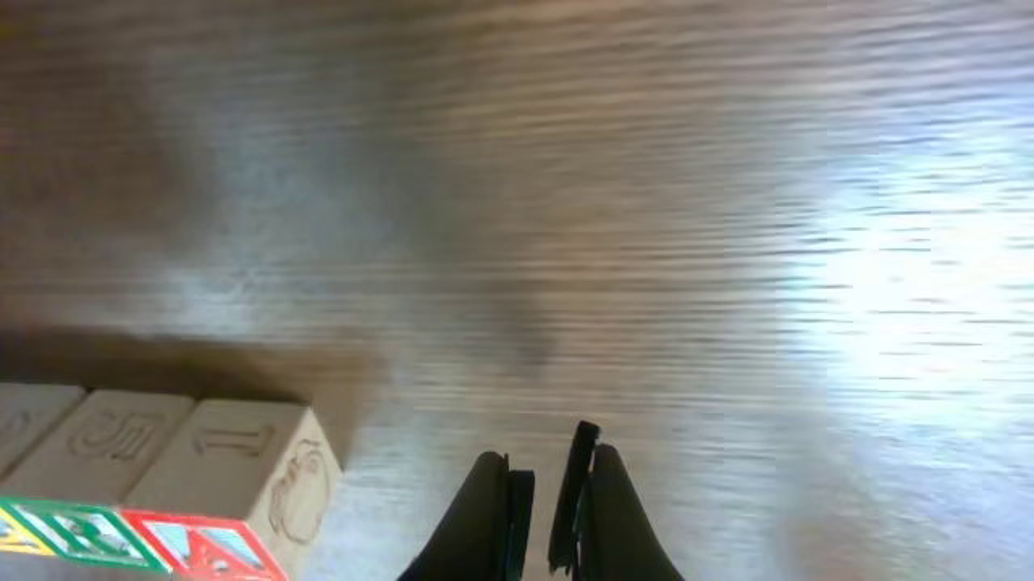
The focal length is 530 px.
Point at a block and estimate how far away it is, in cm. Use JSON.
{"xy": [228, 525], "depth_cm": 10.5}
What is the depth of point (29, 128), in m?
0.093
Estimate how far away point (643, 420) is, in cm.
11.6
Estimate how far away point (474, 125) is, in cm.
8.1
